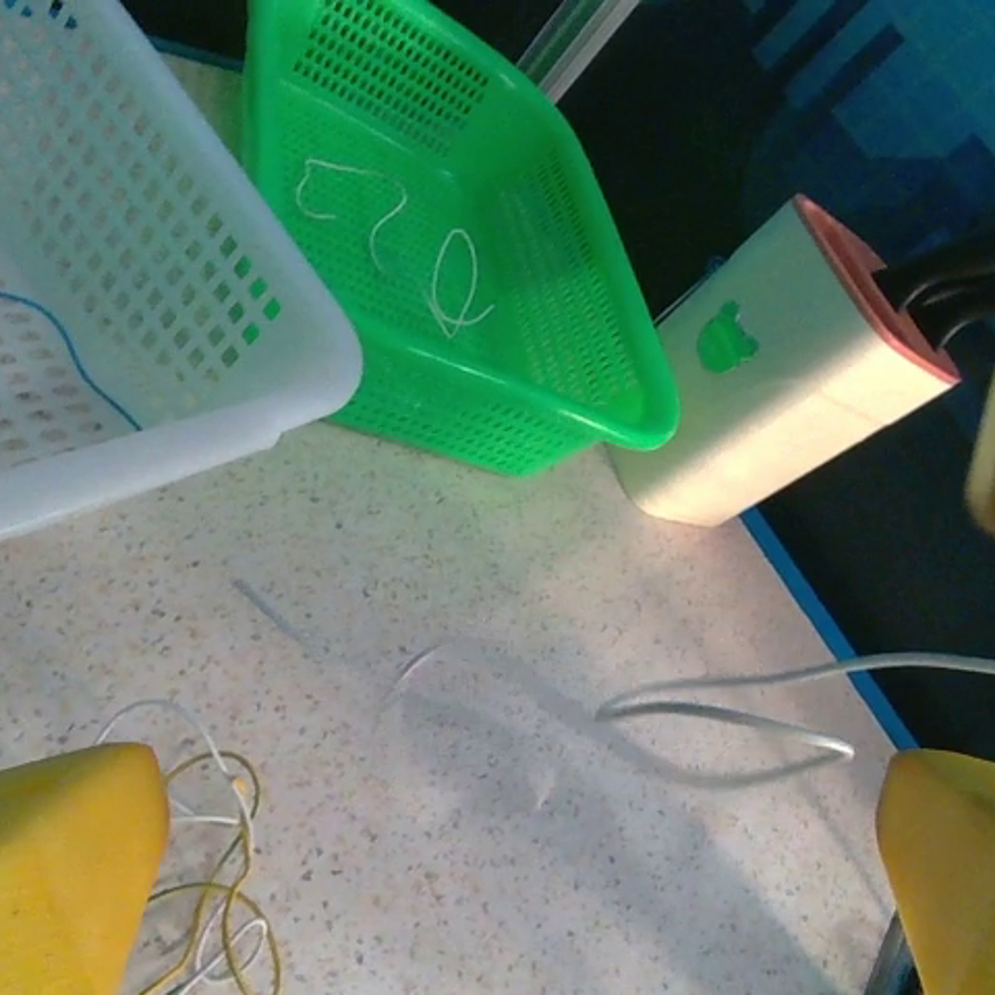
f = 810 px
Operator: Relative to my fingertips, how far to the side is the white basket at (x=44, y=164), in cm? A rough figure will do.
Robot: 20 cm to the left
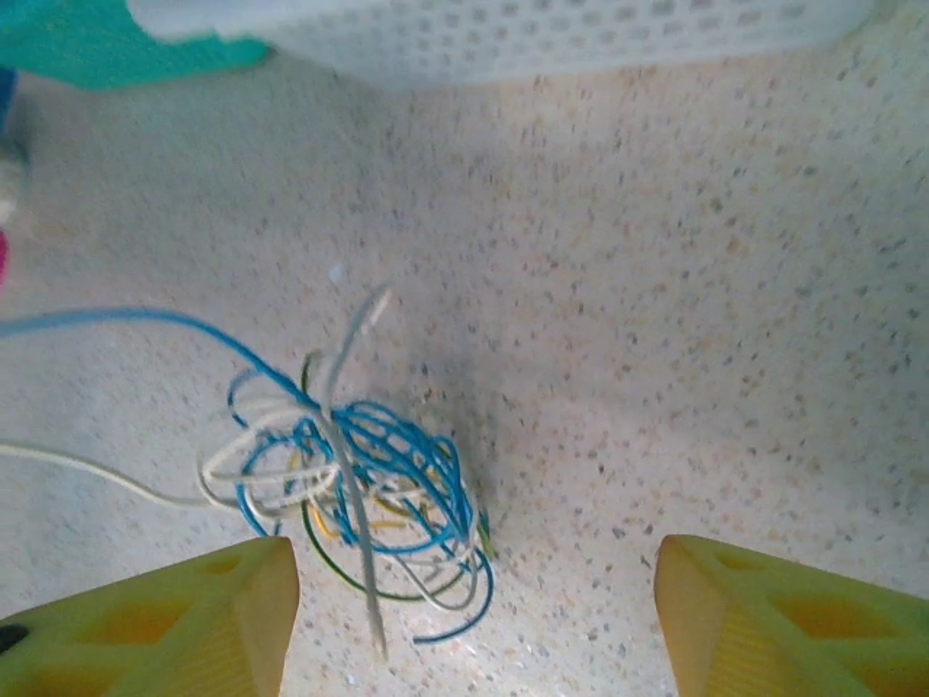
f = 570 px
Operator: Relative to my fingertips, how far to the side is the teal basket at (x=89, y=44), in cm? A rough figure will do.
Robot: 21 cm to the left
